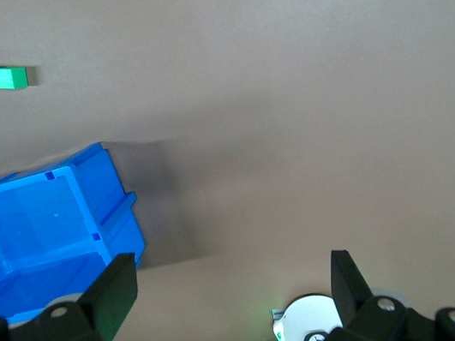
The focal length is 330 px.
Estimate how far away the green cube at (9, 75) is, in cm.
58.1
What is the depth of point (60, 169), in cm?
49.0
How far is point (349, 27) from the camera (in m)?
0.57
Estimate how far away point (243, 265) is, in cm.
71.1
